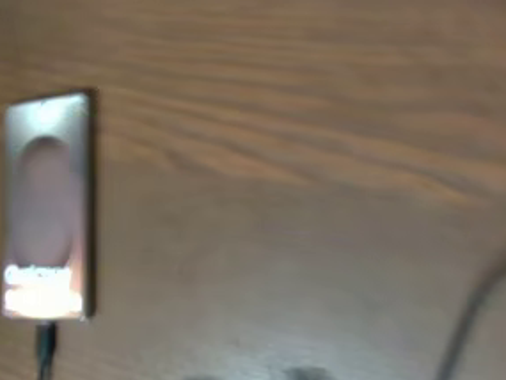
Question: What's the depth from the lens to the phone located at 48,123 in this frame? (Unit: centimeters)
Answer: Estimated at 41.9 centimeters.

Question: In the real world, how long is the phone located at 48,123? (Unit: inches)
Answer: Probably 6.4 inches.

